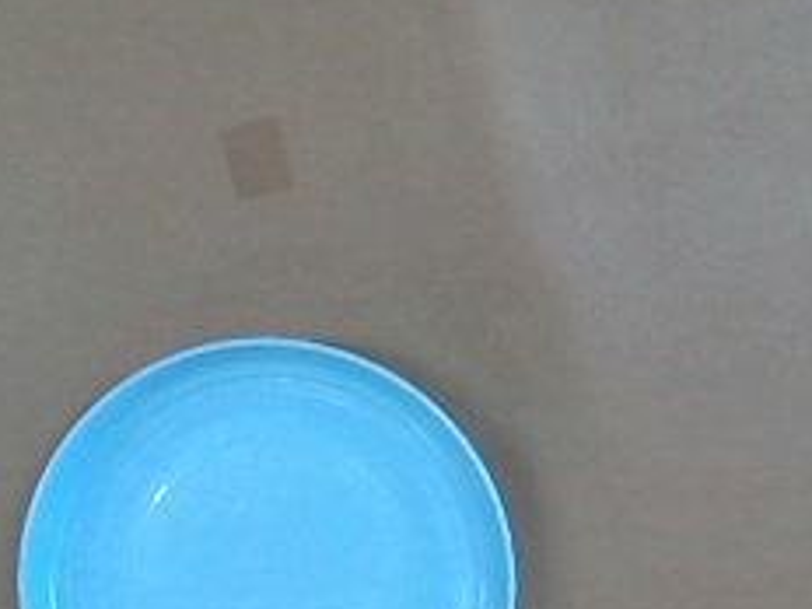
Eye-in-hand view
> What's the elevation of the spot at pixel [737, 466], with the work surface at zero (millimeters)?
It's 0 mm up.
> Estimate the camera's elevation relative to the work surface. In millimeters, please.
It's 559 mm up.
